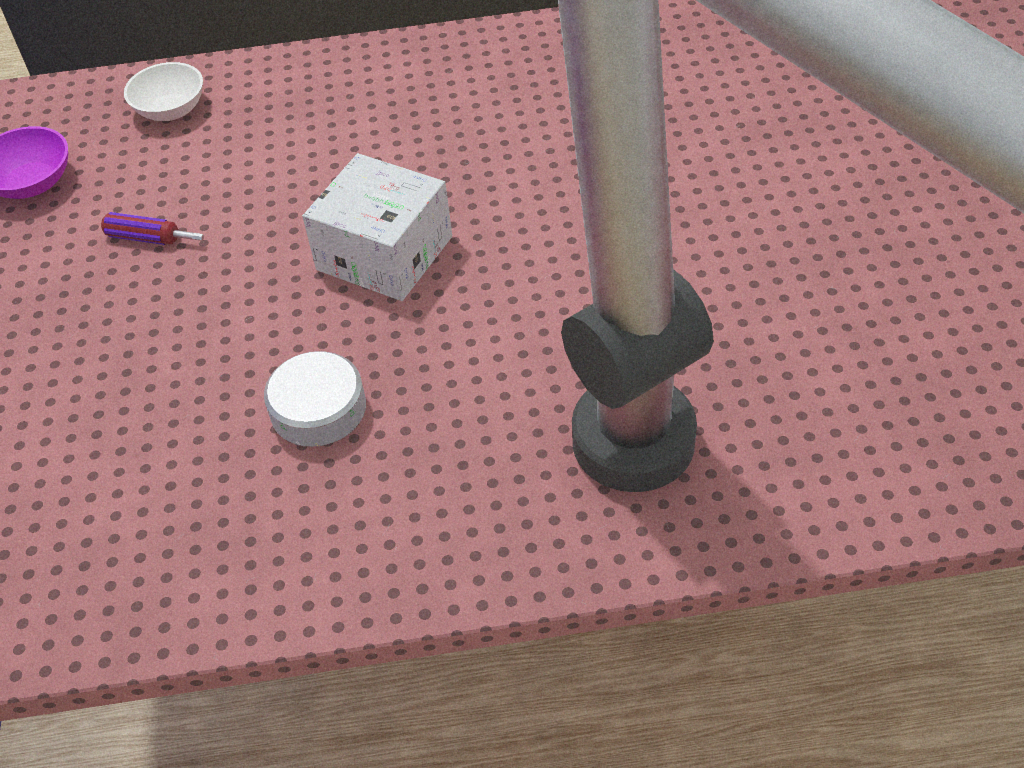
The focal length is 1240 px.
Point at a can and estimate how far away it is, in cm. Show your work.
Position in the image: (315, 399)
Endpoints: (268, 410), (362, 387)
Size in pixels = sqrt((362 - 268)^2 + (410 - 387)^2) = 97 px
True size ≈ 8.2 cm
Depth = focal length * true size / size in pixels = 1240 * 8.2 / 97 = 104.8 cm
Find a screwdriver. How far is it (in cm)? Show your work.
Position in the image: (144, 229)
Endpoints: (101, 223), (203, 237)
Size in pixels = sqrt((203 - 101)^2 + (237 - 223)^2) = 103 px
True size ≈ 10.6 cm
Depth = focal length * true size / size in pixels = 1240 * 10.6 / 103 = 127.6 cm
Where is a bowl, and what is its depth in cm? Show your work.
Position in the image: (164, 91)
Endpoints: (124, 91), (201, 91)
Size in pixels = 201 - 124 = 77 px
True size ≈ 8.2 cm
Depth = focal length * true size / size in pixels = 1240 * 8.2 / 77 = 132.1 cm
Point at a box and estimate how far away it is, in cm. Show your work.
Position in the image: (379, 226)
Endpoints: (315, 202), (442, 248)
Size in pixels = sqrt((442 - 315)^2 + (248 - 202)^2) = 135 px
True size ≈ 12.9 cm
Depth = focal length * true size / size in pixels = 1240 * 12.9 / 135 = 118.5 cm
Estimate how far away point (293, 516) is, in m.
1.031
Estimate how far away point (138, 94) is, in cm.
137.6
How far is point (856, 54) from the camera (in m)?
0.616
